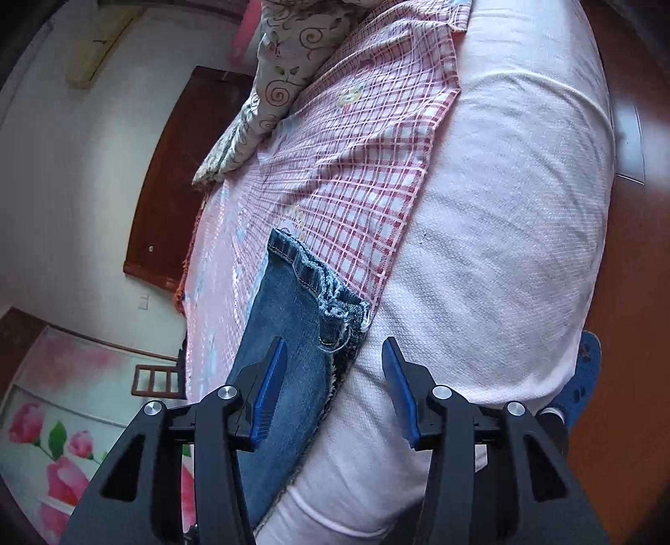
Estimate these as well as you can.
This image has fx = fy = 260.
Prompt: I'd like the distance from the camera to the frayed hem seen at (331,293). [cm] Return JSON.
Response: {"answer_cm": 15.0}

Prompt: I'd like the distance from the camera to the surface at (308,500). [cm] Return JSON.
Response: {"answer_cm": 15.6}

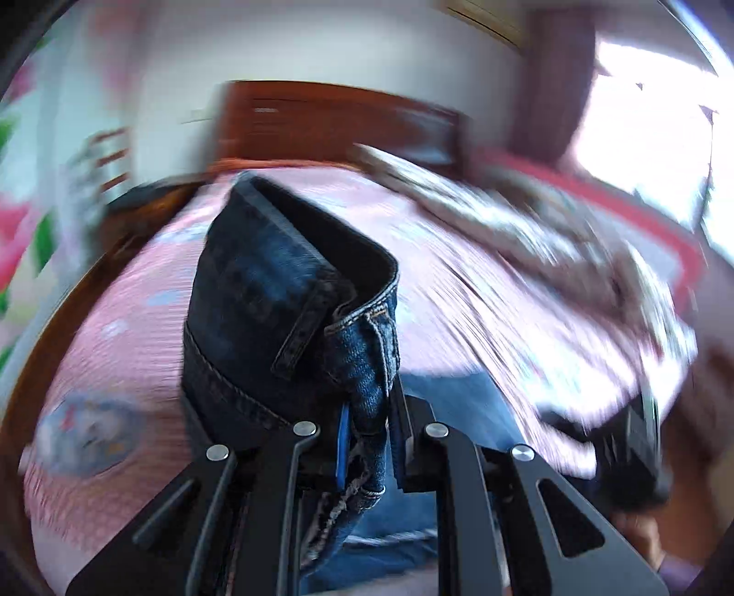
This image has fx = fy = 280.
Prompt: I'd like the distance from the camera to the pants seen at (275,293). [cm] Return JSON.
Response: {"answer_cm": 11.4}

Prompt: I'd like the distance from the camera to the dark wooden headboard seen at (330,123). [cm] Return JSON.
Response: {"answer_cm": 156.2}

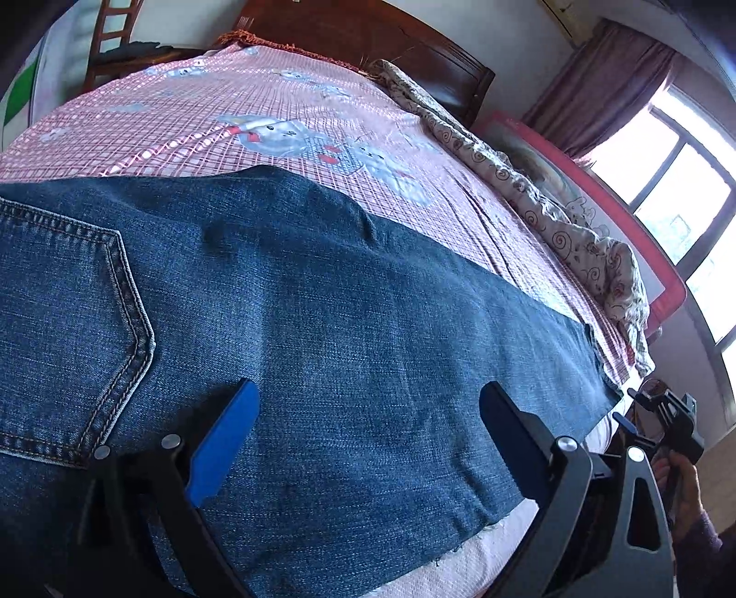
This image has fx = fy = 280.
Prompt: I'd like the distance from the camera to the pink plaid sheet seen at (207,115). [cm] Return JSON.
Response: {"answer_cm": 23.9}

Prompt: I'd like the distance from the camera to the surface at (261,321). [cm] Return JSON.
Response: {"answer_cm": 12.3}

